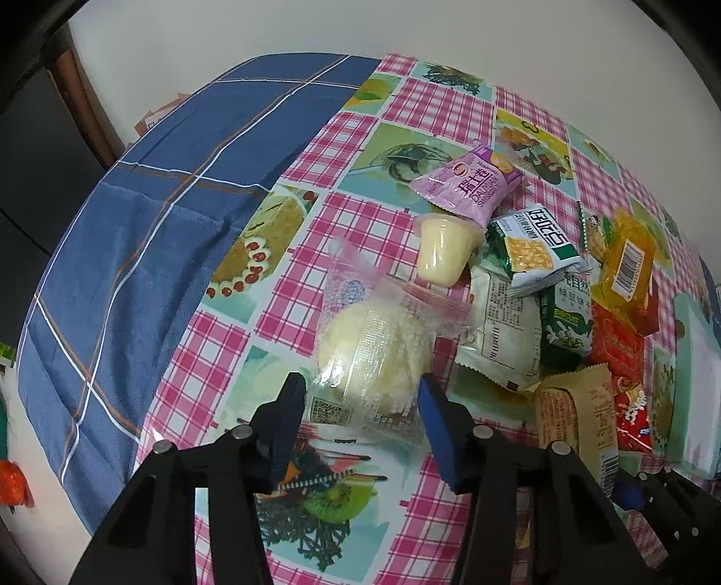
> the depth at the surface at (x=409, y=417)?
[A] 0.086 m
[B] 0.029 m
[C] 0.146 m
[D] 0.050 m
C
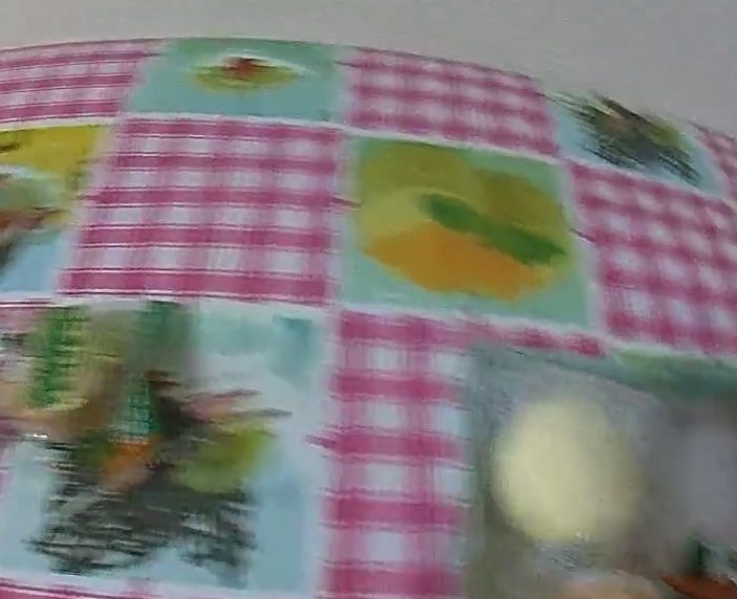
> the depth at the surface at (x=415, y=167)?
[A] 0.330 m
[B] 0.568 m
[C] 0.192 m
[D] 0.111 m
A
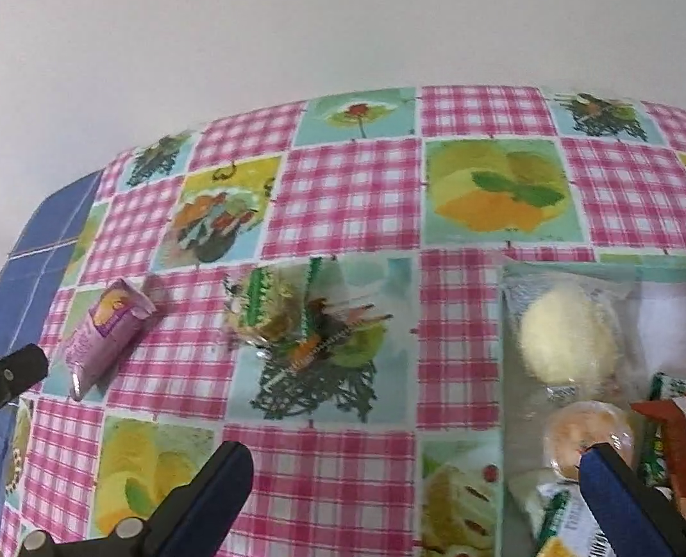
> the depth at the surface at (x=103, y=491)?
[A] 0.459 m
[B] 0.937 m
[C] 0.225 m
C
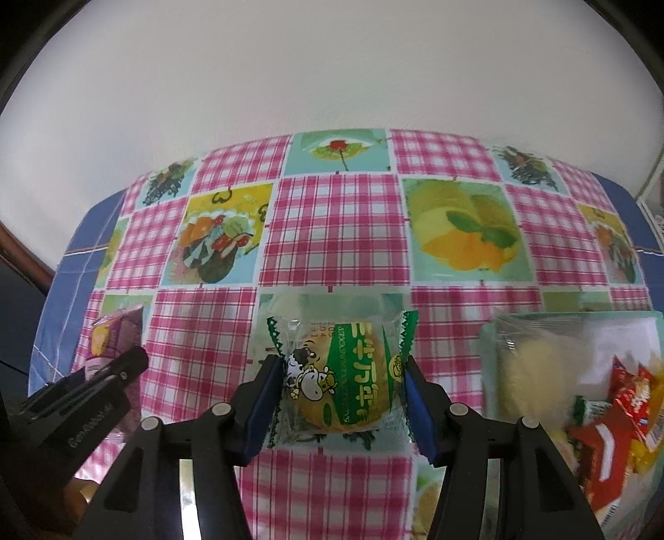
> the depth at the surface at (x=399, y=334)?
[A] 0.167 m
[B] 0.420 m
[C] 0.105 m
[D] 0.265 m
C
